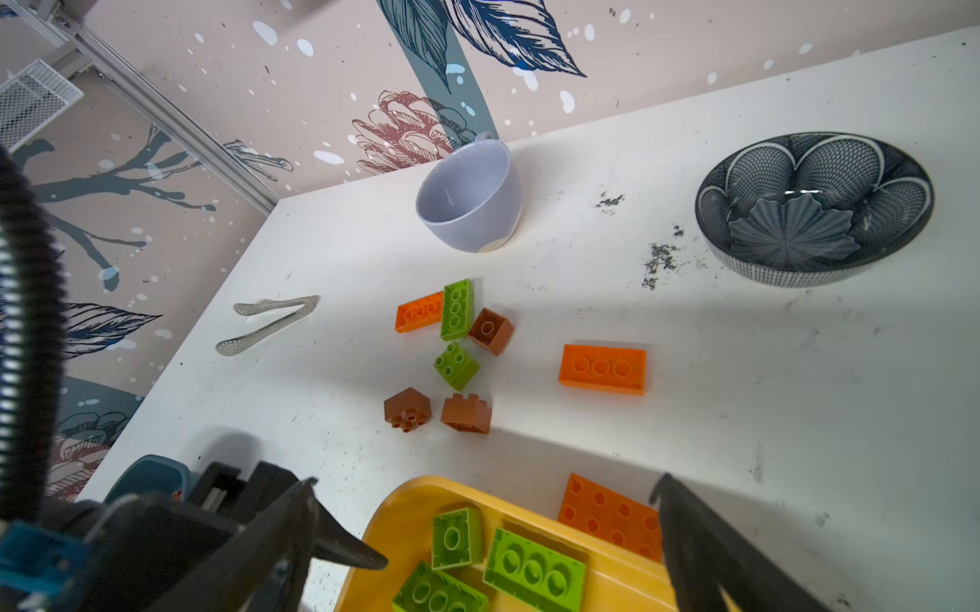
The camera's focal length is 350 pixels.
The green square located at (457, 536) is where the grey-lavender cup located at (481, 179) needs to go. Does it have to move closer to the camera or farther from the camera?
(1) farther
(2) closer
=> (2)
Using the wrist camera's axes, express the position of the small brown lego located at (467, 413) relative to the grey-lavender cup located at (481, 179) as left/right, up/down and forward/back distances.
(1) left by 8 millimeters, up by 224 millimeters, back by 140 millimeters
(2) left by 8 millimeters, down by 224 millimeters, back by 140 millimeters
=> (2)
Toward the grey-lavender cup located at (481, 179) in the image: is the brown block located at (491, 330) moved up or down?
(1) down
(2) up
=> (2)
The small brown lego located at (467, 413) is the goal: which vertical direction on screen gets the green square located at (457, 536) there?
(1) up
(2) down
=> (1)
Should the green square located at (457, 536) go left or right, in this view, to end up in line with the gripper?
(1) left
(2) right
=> (2)
